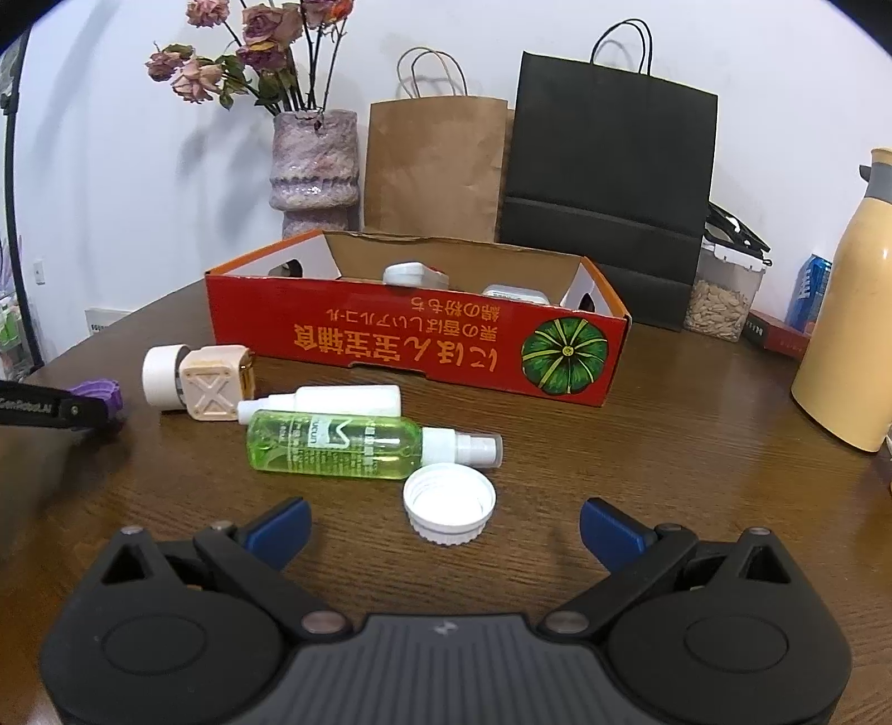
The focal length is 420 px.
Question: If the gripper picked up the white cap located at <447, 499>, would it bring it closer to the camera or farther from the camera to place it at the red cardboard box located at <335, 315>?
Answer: farther

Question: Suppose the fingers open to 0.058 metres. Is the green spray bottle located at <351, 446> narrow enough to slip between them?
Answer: yes

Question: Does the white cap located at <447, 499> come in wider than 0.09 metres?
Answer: no

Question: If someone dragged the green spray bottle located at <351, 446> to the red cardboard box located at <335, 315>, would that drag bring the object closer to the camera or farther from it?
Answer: farther

